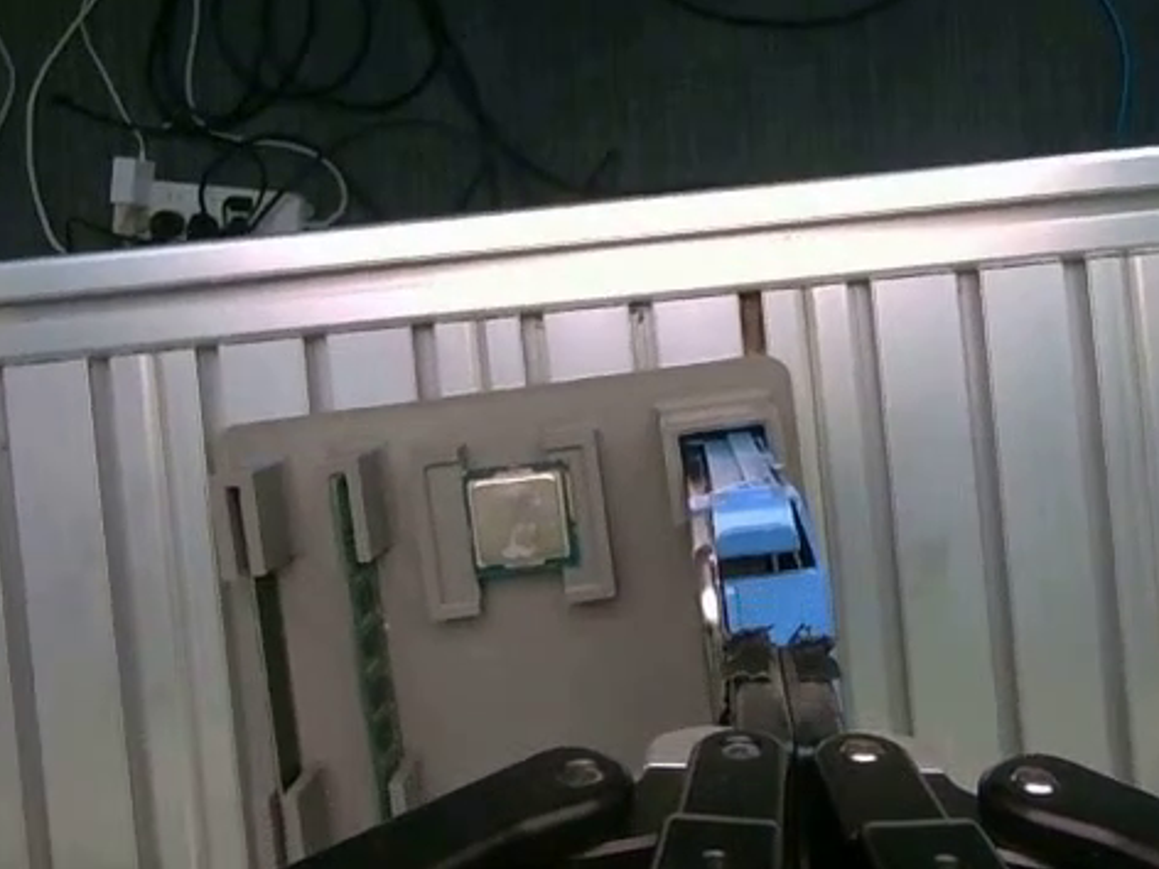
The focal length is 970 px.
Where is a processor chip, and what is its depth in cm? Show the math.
Pixel: (521, 533)
Endpoints: (514, 470), (526, 567)
Size in the image = sqrt((526 - 514)**2 + (567 - 470)**2) = 98 px
Physical size ~ 3.4 cm
Depth = focal length * physical size / size in the image = 970 * 3.4 / 98 = 33.7 cm
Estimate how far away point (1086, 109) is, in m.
1.177
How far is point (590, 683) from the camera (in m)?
0.344
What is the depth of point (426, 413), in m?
0.344
